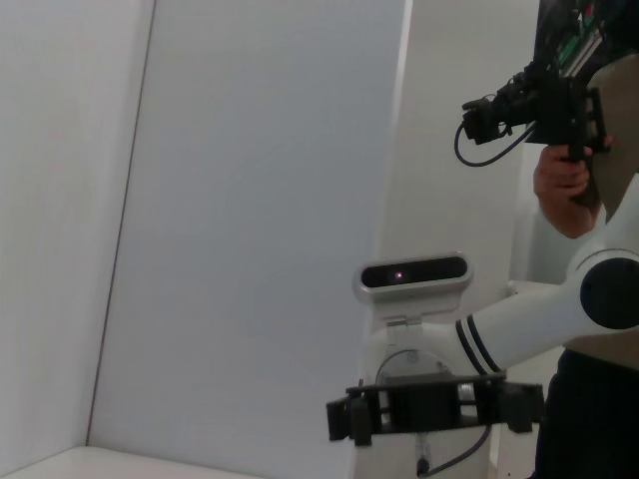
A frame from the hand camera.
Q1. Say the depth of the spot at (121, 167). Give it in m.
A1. 0.901

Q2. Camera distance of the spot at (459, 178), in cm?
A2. 188.7

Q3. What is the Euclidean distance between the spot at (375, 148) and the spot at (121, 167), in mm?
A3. 374

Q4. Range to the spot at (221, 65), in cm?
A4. 92.5

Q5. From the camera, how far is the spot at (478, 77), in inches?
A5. 77.8

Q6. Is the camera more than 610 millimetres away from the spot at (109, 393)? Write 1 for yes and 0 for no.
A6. 1

